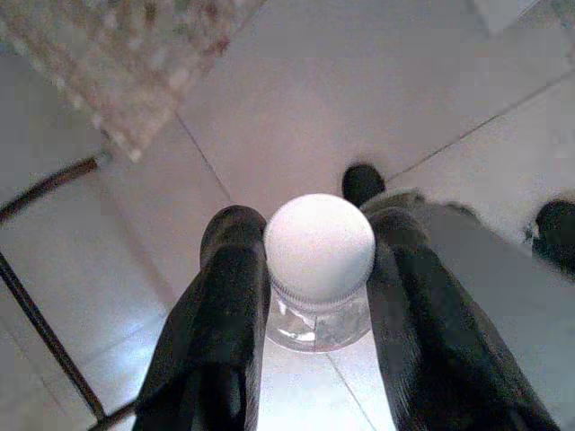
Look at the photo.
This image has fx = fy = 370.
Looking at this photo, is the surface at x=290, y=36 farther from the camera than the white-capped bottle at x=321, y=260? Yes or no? Yes.
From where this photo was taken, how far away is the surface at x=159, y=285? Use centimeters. 69.7 cm, roughly.
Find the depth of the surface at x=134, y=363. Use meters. It's 0.737 m away.
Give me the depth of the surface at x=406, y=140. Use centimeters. I'd say 58.4 cm.
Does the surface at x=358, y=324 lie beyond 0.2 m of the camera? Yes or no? No.
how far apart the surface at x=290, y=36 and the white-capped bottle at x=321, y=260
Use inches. Approximately 23.2 in.
